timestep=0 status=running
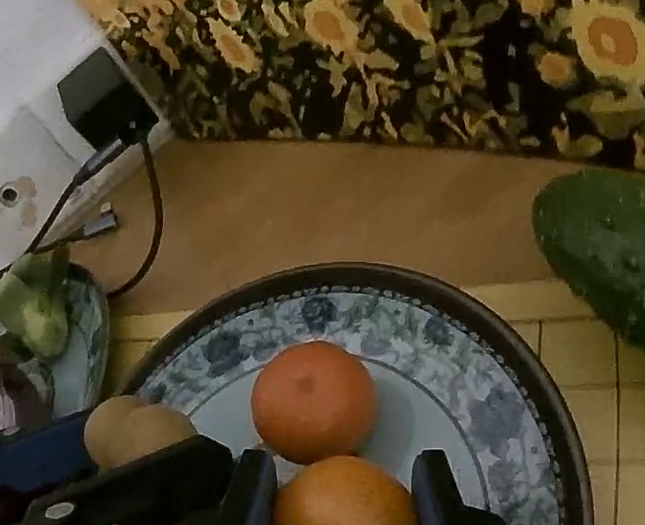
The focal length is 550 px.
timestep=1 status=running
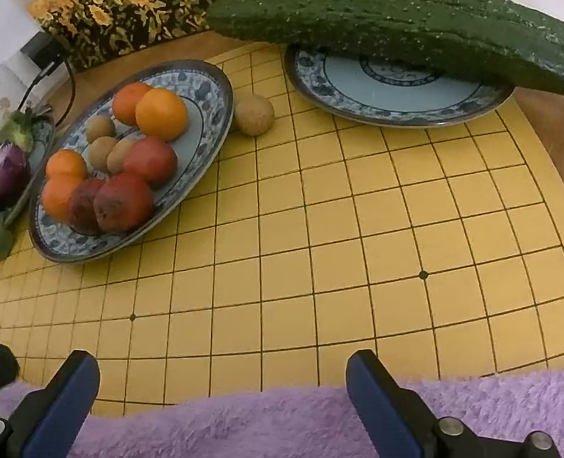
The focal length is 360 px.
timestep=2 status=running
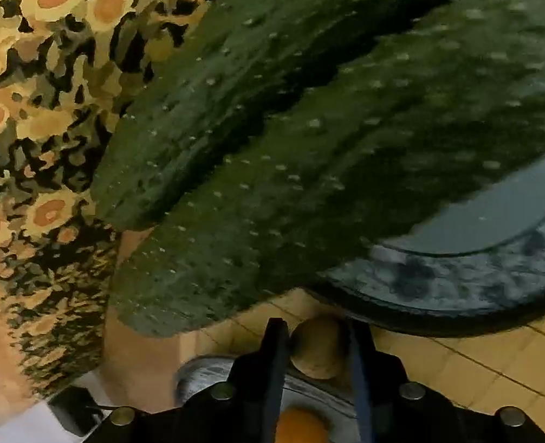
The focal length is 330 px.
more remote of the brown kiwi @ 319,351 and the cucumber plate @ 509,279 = The brown kiwi.
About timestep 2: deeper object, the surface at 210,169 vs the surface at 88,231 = The surface at 88,231.
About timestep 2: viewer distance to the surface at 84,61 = 10.1 centimetres.
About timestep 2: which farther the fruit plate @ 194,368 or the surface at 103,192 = The fruit plate @ 194,368.
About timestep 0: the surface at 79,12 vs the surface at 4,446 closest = The surface at 4,446.
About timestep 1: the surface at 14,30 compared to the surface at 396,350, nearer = The surface at 396,350.
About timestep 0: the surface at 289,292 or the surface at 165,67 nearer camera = The surface at 289,292.
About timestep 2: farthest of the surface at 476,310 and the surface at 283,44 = The surface at 476,310.
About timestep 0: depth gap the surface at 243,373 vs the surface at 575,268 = 6.8 centimetres.
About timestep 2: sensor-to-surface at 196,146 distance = 7.6 centimetres.
